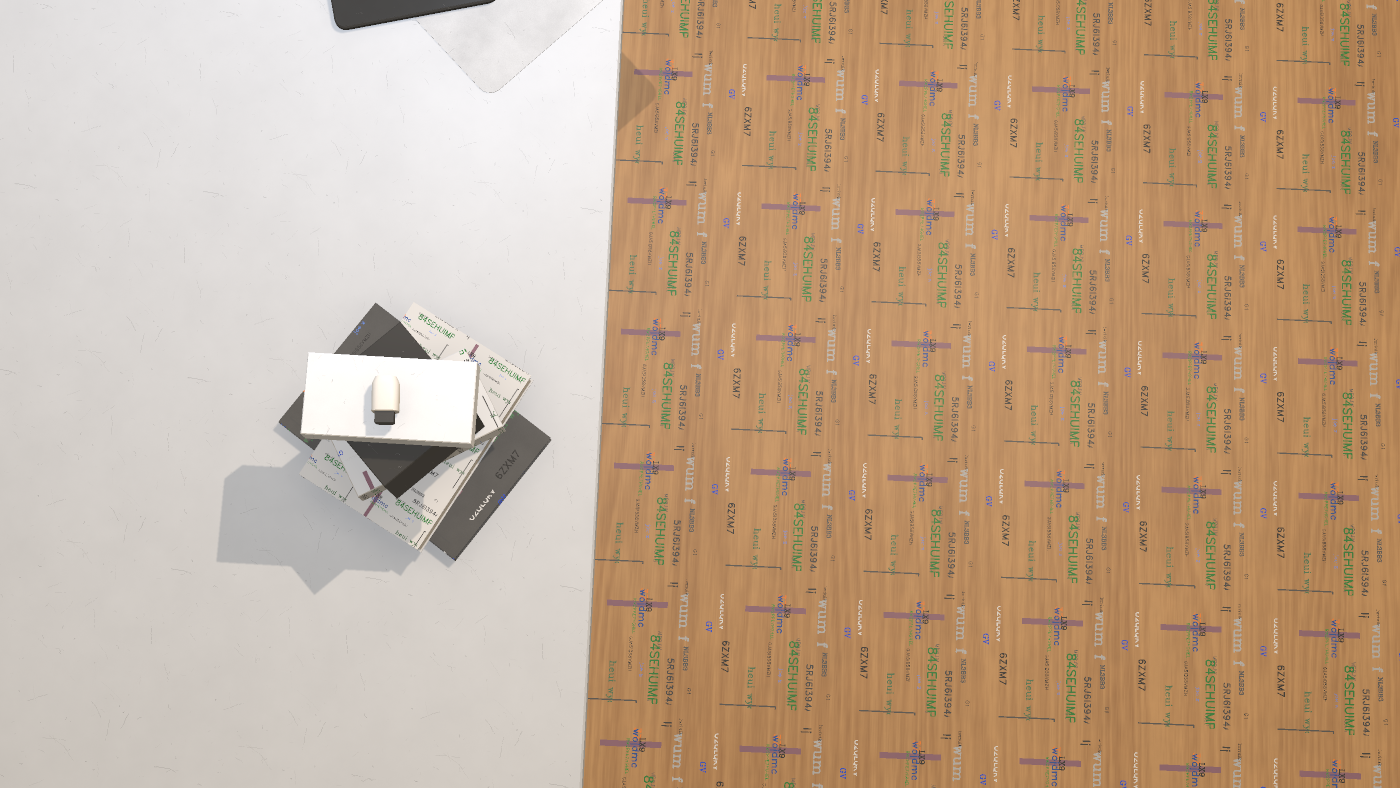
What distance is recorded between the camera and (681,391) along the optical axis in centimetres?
279.9

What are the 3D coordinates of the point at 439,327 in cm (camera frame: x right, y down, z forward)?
(-23.9, -6.1, 199.2)

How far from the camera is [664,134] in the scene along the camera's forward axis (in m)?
2.858

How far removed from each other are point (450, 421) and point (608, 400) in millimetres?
967

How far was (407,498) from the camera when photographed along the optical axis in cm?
196.5

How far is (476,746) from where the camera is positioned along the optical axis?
196.6 cm

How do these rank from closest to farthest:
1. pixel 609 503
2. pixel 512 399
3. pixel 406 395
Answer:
pixel 406 395
pixel 512 399
pixel 609 503

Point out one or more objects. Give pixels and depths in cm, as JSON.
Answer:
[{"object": "box", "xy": [423, 400], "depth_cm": 183.7}]

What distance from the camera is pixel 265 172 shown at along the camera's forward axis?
2.057m

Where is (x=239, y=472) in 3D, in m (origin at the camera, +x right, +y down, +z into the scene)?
(-0.426, 0.073, 2.008)

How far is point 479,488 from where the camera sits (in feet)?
6.537

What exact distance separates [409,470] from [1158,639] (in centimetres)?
123.2

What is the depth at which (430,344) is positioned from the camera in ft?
6.526

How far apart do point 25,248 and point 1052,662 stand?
1371 millimetres

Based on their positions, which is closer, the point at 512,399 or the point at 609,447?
the point at 512,399

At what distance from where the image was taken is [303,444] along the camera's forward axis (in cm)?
201.3

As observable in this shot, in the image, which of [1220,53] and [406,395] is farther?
[1220,53]

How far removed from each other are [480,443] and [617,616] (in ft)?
2.687
